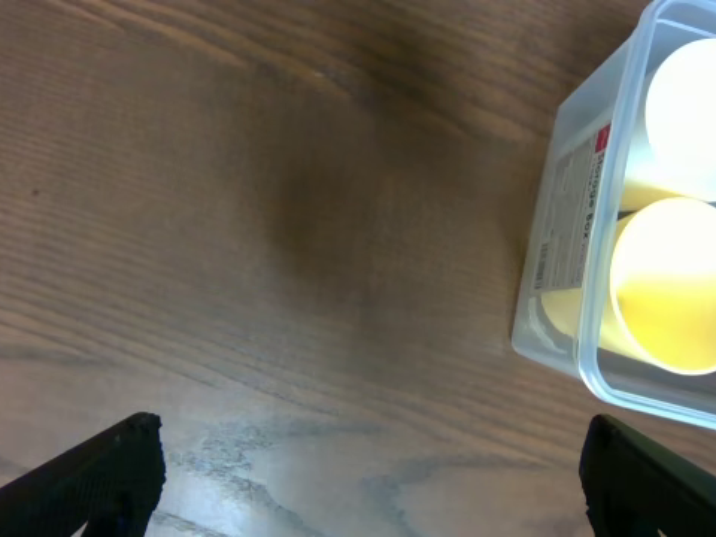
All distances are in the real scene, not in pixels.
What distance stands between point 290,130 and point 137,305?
130 millimetres

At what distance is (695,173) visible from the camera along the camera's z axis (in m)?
0.217

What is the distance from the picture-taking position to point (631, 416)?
0.295m

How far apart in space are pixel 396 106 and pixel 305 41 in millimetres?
67

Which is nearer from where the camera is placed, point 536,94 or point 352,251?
point 352,251

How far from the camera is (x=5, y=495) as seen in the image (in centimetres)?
6.4

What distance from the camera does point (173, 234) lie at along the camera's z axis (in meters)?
0.272

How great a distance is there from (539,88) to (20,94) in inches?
11.99

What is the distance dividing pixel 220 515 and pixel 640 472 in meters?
0.247

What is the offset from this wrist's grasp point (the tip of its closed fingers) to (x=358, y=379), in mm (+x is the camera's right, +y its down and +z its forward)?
(0, 30, 182)

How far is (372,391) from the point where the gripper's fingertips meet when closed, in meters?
0.186

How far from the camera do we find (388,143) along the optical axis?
0.291 m

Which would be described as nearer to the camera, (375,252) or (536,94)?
(375,252)

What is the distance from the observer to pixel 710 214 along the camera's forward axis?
21.5 cm

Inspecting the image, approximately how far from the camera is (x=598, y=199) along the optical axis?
20.4 cm

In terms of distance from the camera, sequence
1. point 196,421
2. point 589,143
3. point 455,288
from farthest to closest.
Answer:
point 455,288
point 196,421
point 589,143

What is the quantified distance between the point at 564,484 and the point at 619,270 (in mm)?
153

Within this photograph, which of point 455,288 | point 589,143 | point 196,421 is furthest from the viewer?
point 455,288

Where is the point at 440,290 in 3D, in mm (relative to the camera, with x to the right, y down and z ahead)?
(49, 13, 287)

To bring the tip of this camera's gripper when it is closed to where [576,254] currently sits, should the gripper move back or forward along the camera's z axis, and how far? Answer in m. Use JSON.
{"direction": "forward", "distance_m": 0.125}

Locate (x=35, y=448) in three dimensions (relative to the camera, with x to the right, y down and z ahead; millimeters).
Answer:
(-170, 95, 255)

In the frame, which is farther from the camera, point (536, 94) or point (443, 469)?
point (536, 94)

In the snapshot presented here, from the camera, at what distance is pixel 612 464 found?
0.266 ft

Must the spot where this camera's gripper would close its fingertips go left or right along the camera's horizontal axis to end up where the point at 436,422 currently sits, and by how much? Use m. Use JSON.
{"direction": "right", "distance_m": 0.045}

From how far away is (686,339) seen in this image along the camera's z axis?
0.741 feet

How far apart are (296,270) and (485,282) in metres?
0.113

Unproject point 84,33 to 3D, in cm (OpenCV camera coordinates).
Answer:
(-15.5, -13.3, 27.5)
